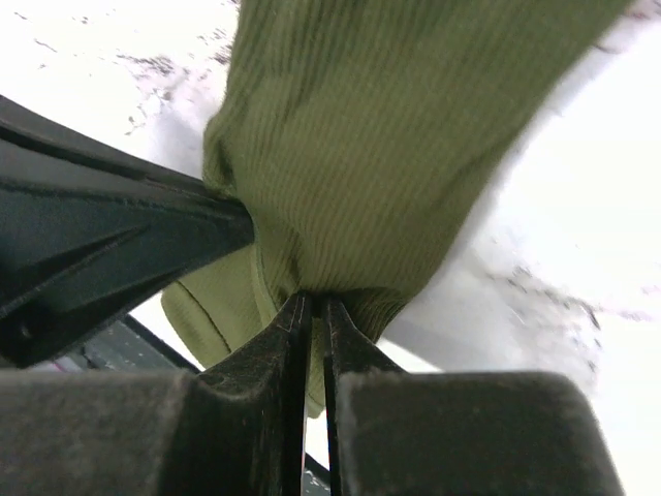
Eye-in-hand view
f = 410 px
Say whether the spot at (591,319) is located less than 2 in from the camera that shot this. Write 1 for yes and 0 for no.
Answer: 0
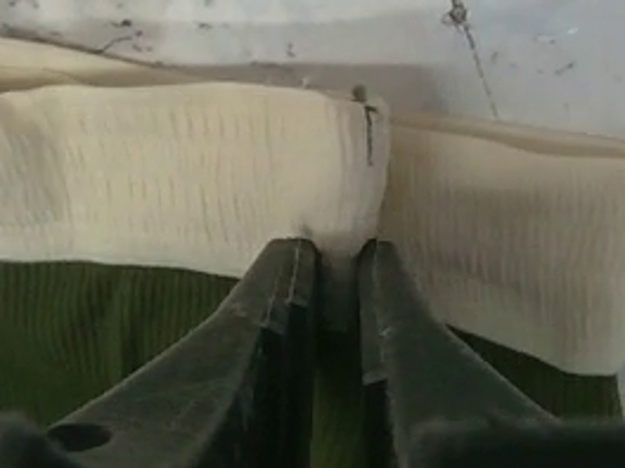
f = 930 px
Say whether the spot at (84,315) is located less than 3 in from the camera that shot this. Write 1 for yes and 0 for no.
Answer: 0
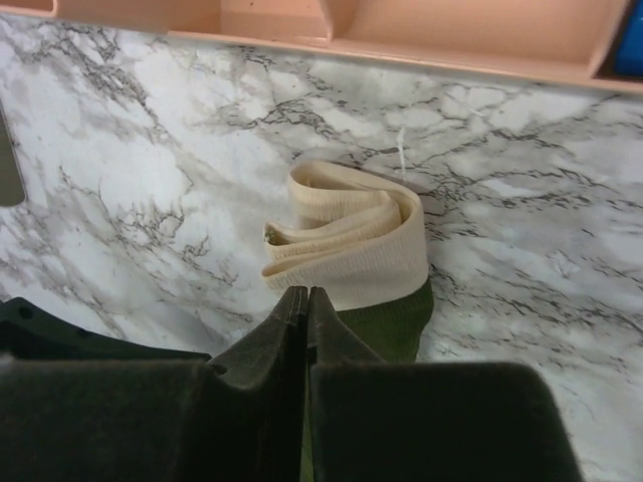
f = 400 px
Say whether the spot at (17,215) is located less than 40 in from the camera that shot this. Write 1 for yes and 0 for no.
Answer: 1
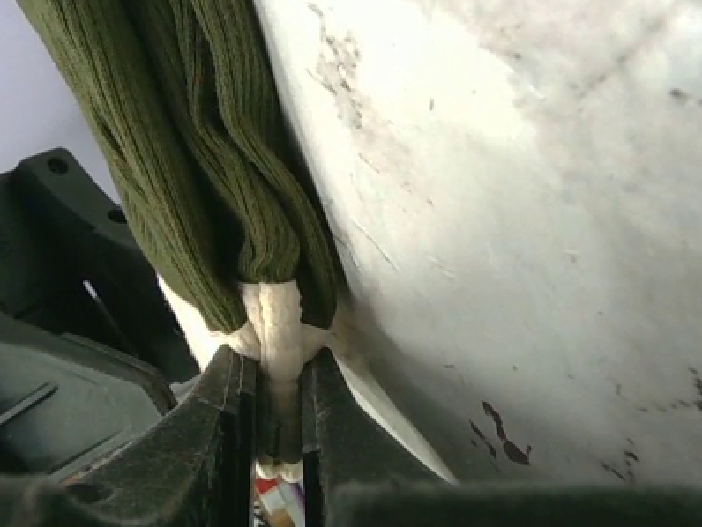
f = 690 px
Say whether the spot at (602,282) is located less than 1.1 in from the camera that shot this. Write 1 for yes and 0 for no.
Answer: 0
